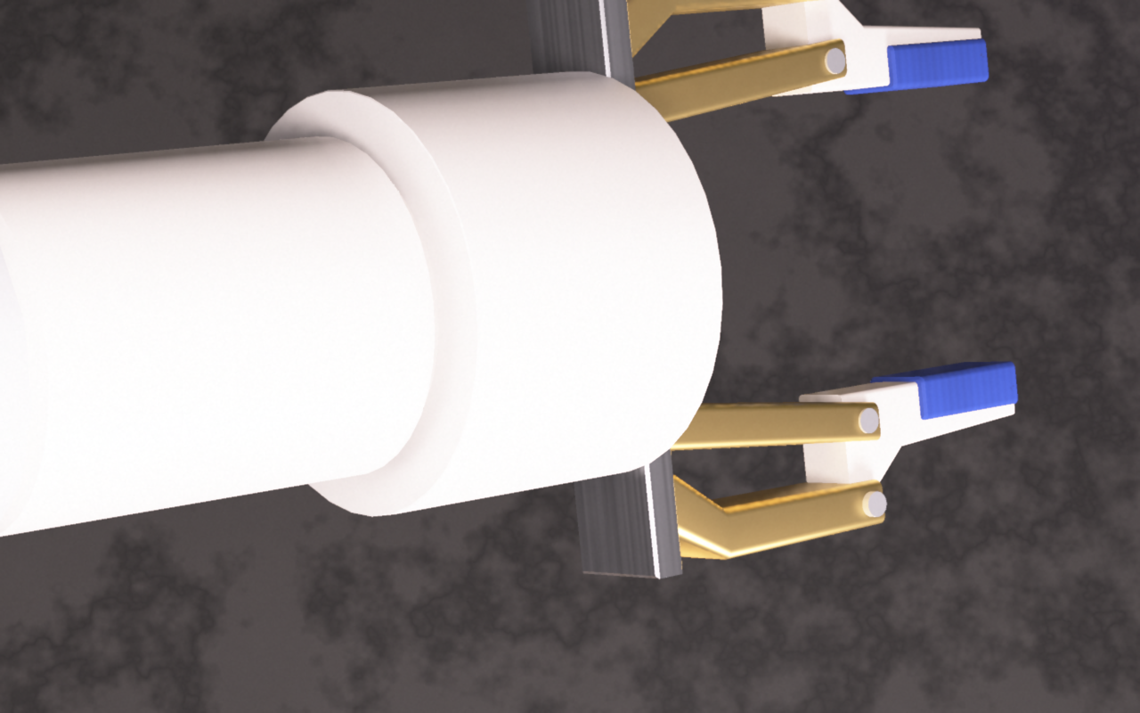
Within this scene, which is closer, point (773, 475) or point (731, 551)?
point (731, 551)

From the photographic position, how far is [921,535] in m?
1.594

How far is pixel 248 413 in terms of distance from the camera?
0.455 metres

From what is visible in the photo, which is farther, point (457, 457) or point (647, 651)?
point (647, 651)

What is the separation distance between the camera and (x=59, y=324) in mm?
433

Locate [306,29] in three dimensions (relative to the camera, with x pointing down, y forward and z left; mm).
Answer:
(-175, 1665, 141)

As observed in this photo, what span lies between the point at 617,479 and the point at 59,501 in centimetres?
11.5

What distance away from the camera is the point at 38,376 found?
431 millimetres

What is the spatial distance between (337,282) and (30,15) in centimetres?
124.5

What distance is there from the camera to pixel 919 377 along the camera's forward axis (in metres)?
0.565

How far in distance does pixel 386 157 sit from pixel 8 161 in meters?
1.198

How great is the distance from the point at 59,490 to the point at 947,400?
0.190 meters

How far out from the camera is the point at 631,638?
1582mm

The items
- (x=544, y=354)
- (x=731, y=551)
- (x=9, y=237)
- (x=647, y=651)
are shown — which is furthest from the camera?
(x=647, y=651)

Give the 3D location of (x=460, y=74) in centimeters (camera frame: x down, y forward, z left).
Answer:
(-15.0, 165.8, 5.9)

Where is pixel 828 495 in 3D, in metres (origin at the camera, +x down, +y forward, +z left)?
(0.024, 0.549, -0.046)

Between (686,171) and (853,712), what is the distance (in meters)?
1.100

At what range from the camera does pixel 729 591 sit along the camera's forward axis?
158.7 cm

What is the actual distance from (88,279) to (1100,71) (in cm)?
127.6

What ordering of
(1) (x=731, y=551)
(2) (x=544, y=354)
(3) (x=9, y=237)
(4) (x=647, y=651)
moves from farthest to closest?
(4) (x=647, y=651), (1) (x=731, y=551), (2) (x=544, y=354), (3) (x=9, y=237)

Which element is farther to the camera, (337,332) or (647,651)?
(647,651)

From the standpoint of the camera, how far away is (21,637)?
5.196 feet

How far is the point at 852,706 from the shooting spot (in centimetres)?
157.2
